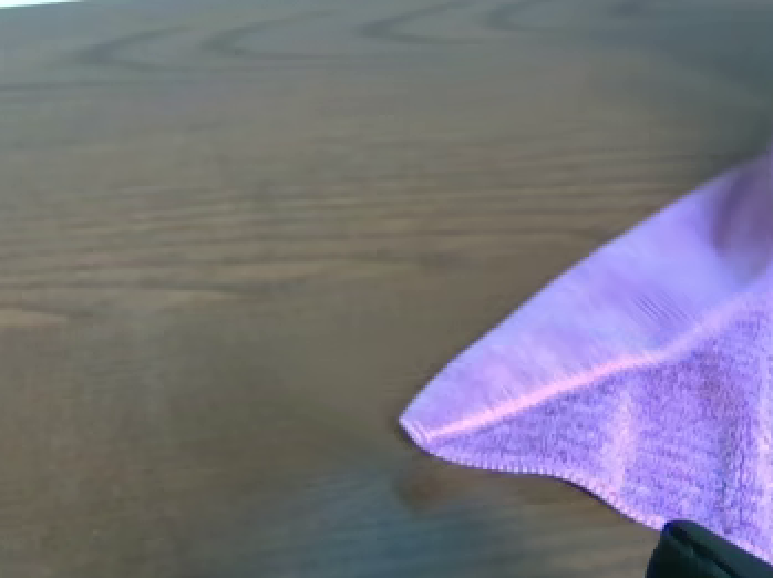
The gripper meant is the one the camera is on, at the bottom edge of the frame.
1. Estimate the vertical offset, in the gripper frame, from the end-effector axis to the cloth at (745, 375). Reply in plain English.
For the arm to point straight at the cloth at (745, 375), its up/down shift in the gripper frame is 8.2 cm down.
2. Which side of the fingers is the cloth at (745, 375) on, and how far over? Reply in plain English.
The left/right gap between the gripper fingers and the cloth at (745, 375) measures 17.7 cm to the right.
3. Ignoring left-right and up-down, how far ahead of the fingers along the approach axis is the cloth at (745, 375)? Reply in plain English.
The along-axis distance from the fingertips to the cloth at (745, 375) works out to 17.6 cm.
